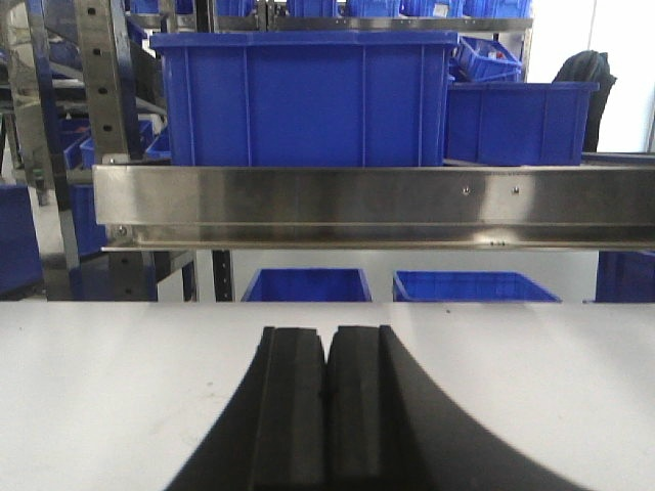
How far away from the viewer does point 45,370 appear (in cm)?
50.4

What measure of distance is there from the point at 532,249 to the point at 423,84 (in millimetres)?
236

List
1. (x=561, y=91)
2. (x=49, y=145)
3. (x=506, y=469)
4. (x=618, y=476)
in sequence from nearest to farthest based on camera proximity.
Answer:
(x=506, y=469)
(x=618, y=476)
(x=49, y=145)
(x=561, y=91)

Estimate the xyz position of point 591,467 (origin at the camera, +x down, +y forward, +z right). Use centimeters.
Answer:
(17.9, 38.4, 19.8)

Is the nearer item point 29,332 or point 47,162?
point 29,332

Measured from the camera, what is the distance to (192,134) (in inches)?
23.24

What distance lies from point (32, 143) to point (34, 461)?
0.437 meters

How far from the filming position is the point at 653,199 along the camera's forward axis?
1.953 feet

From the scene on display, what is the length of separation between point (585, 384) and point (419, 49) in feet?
1.265

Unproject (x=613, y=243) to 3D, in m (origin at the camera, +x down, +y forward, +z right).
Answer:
(0.016, 0.618, 0.347)

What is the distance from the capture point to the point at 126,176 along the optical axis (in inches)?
23.20

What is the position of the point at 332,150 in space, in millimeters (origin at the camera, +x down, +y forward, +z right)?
(-94, 597, 6)

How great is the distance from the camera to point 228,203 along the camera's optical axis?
59.5cm

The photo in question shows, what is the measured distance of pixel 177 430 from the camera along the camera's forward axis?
1.391 ft

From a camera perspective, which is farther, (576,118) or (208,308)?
(576,118)

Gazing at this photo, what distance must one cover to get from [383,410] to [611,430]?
16.69 inches

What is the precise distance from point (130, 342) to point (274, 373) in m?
0.514

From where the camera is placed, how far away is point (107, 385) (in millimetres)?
483

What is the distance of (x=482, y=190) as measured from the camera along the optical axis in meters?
0.590

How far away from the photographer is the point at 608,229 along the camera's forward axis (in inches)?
24.15

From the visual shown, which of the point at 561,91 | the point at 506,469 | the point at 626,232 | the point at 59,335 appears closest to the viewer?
the point at 506,469

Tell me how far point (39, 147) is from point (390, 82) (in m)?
0.465
